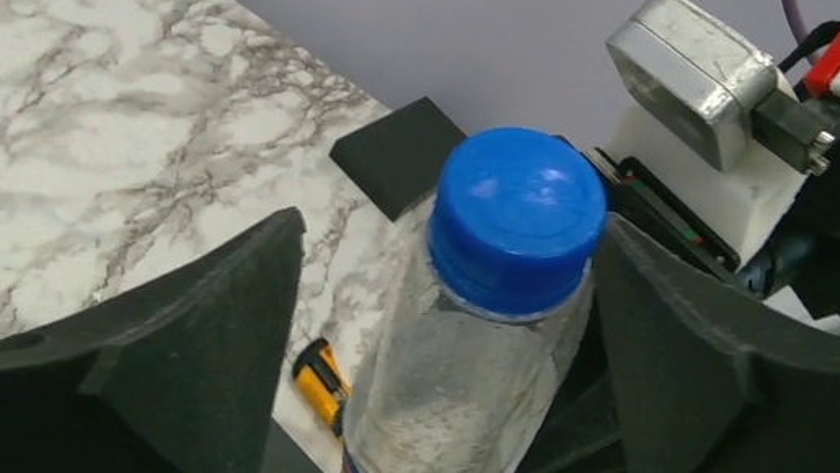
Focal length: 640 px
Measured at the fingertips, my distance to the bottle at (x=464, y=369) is 3.2 cm.
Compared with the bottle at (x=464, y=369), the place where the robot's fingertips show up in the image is higher.
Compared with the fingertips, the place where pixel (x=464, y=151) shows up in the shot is higher.
